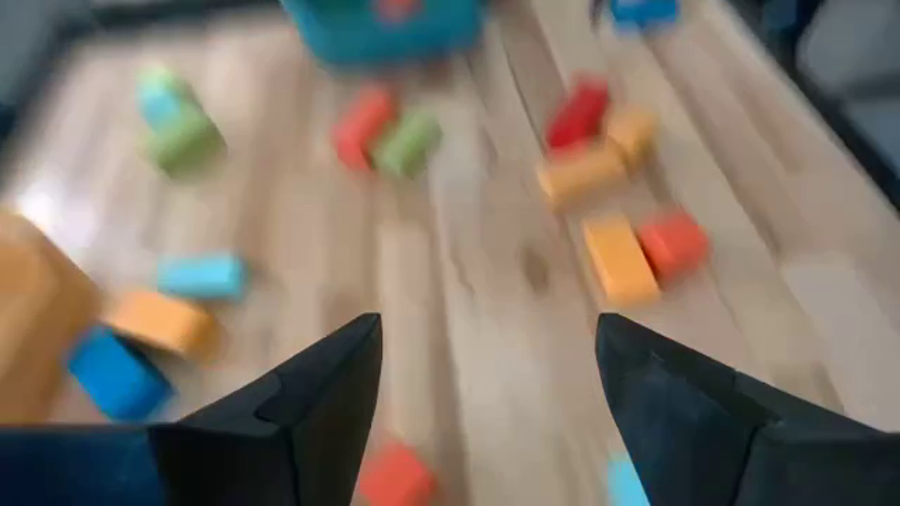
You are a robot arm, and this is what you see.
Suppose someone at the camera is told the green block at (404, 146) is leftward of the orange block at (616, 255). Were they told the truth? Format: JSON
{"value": "yes"}
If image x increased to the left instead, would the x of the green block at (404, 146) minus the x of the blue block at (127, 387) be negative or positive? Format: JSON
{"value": "negative"}
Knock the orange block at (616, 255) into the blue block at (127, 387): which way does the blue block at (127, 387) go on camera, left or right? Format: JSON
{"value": "left"}
